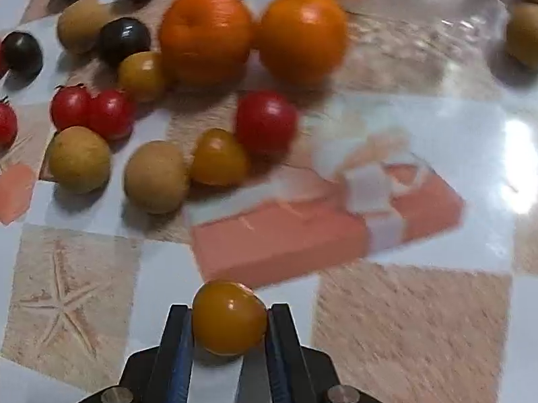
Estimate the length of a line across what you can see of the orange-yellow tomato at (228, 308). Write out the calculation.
Physical span ≈ 2.2 cm
Endpoints: (228, 281), (228, 355)
Apparent span = 355 - 281 = 74 px
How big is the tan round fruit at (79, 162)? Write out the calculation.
Physical span ≈ 2.6 cm
Endpoints: (79, 126), (79, 193)
Apparent span = 193 - 126 = 67 px
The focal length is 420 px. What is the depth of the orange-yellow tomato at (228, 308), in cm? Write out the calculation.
Depth = focal length * physical span / apparent span = 420 * 2.2 / 74 = 12.5 cm
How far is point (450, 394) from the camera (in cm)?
10.8
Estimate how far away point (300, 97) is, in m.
0.151
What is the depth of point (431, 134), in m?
0.133
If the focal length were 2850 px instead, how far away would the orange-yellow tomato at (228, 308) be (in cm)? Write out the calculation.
Depth = focal length * physical span / apparent span = 2850 * 2.2 / 74 = 84.7 cm
